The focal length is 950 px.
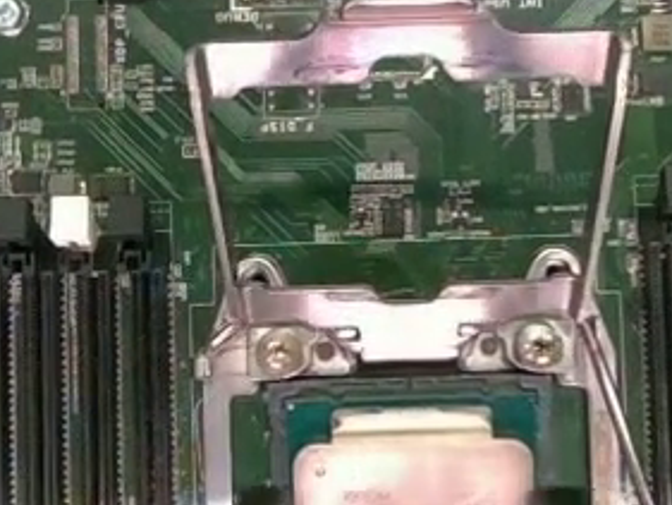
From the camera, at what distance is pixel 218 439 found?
17.8 cm

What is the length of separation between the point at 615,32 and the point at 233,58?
2.84 inches

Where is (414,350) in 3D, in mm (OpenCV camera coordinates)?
(14, 17, 172)

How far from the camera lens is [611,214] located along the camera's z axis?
176 millimetres

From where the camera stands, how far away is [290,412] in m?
0.173

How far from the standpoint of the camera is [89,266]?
175 mm

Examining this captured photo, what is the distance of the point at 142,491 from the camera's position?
179 millimetres

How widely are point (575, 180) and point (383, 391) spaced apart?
52mm

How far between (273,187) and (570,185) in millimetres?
55

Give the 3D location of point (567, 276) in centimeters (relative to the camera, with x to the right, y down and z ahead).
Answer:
(4.3, 0.4, 17.5)

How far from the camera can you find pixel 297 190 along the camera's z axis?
17.8 cm

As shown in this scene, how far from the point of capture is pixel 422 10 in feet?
0.575

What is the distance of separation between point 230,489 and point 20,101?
8.2cm

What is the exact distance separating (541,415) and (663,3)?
0.260ft

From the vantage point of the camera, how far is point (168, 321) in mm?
178

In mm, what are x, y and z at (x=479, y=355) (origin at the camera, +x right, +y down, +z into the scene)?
(26, 18, 172)

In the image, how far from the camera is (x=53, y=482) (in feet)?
0.591

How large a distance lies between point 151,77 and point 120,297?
41 mm
